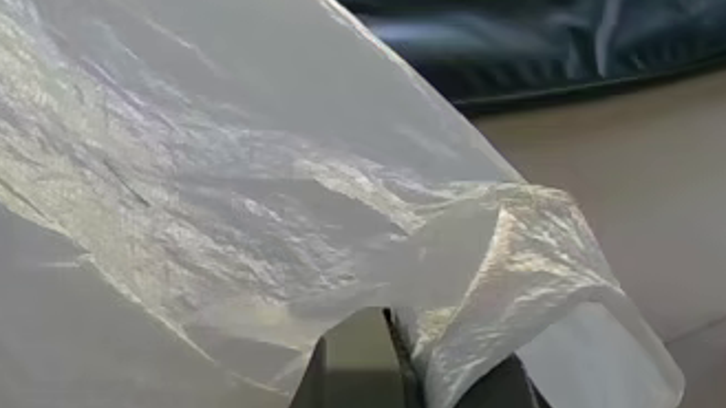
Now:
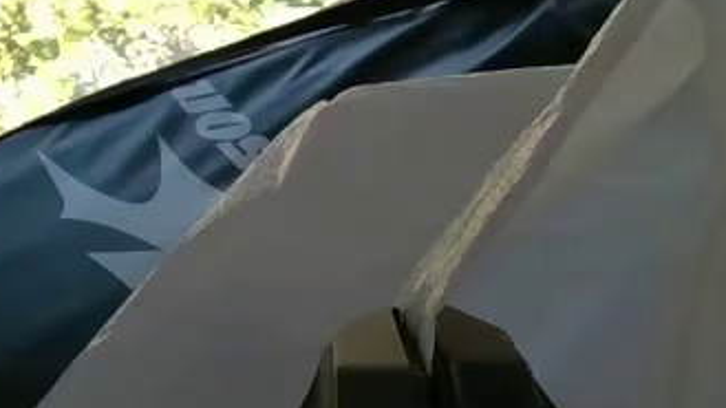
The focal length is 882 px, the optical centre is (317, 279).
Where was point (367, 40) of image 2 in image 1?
out of view
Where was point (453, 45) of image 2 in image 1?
out of view
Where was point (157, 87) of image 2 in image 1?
out of view
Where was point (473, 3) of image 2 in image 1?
out of view
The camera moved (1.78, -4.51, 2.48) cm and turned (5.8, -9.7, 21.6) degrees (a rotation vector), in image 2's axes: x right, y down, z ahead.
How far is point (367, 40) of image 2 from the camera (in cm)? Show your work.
Match in image 1: out of view, so can't triangulate
Estimated depth ≈ 49.4 cm
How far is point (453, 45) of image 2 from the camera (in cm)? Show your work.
Match in image 1: out of view, so can't triangulate
Estimated depth ≈ 47.8 cm
